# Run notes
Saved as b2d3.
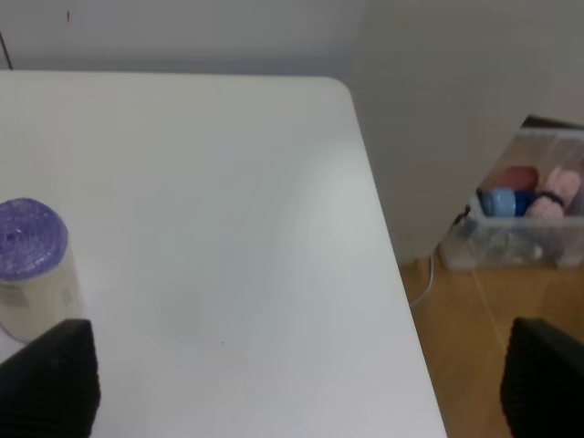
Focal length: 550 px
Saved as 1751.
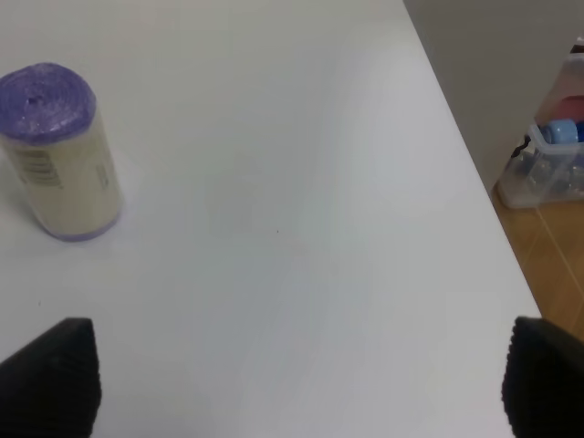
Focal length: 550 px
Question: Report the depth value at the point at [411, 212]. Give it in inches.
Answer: 17.5 inches

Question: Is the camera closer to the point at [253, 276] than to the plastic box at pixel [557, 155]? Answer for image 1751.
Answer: yes

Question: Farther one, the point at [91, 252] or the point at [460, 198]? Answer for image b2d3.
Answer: the point at [460, 198]

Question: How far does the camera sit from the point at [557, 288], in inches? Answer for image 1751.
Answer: 53.4 inches

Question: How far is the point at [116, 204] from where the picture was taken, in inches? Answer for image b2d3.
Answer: 21.2 inches

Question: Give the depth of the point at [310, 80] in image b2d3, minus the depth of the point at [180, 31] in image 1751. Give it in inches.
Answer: 4.6 inches

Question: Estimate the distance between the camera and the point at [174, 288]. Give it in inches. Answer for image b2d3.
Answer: 19.6 inches

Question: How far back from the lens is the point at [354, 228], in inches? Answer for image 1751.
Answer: 17.0 inches

